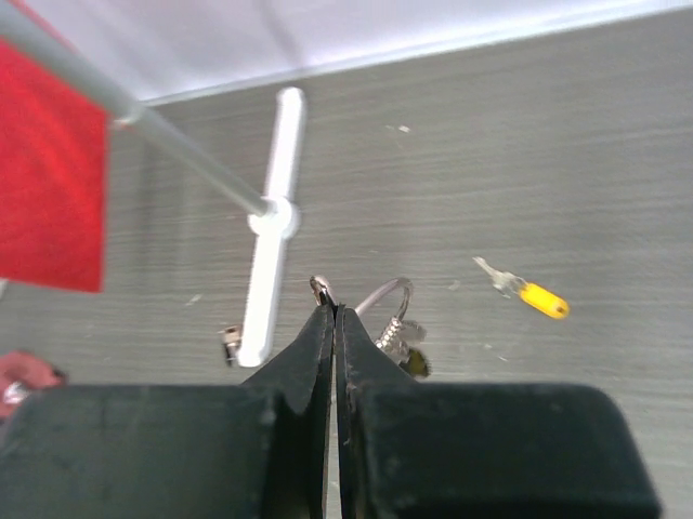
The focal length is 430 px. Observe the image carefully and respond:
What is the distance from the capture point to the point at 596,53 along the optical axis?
477 mm

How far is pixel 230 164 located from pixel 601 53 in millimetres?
486

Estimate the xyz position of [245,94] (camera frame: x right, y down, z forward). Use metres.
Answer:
(-0.145, -0.259, 0.644)

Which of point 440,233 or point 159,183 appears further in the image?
point 159,183

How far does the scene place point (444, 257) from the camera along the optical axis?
1.555 ft

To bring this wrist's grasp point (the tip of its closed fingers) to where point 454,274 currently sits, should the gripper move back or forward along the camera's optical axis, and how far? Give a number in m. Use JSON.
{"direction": "forward", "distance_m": 0.316}

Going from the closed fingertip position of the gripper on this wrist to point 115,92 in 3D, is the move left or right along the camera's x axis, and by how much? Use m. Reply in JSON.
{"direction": "left", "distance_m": 0.160}

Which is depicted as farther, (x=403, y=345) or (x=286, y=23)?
(x=286, y=23)

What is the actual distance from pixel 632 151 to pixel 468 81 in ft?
0.659

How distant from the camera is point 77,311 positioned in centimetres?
64.3

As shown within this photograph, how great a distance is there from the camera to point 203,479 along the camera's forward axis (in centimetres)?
3.0

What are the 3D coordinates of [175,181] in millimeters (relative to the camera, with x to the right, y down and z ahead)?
(-250, -127, 645)

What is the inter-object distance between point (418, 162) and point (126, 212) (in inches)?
18.00

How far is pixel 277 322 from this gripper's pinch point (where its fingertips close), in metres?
0.385

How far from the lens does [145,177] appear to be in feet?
2.194

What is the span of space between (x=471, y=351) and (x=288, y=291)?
0.226 meters

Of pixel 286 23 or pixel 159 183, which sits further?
pixel 159 183

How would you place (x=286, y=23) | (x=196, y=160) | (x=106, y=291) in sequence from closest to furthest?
1. (x=196, y=160)
2. (x=286, y=23)
3. (x=106, y=291)

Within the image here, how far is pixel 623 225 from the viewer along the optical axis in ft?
1.381

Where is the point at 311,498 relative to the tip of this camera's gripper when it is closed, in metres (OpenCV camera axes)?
(-0.003, 0.022, -0.077)

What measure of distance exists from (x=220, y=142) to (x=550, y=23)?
0.462 metres

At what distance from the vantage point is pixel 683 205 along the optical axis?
1.337ft

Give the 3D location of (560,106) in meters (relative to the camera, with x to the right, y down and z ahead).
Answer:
(0.247, -0.178, 0.475)

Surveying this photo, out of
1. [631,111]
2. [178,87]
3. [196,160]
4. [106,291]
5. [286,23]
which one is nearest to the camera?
[196,160]

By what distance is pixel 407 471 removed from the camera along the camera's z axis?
0.031 meters

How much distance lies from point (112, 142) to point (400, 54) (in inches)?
19.65

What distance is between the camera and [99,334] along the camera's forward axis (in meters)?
0.616
